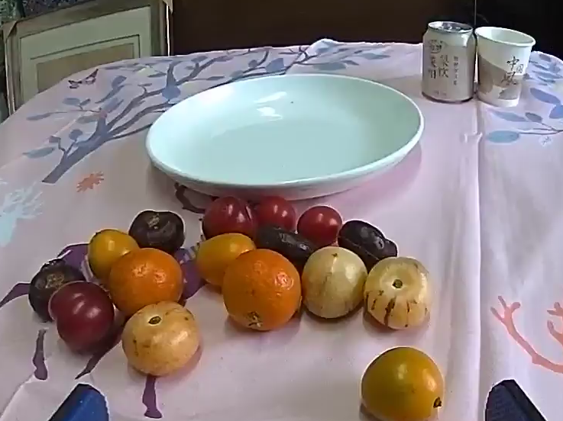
**Question:** Seen from the wrist camera, is moving the white plate at (273,135) toward the paper cup a move to the right or to the left?
**Answer:** Right.

**Question:** Is the width of the orange at (260,287) larger than 0.99 in? Reply YES or NO.
**Answer:** YES.

**Question:** In the photo, is the orange at (260,287) further right or further left than the paper cup?
**Answer:** Left.

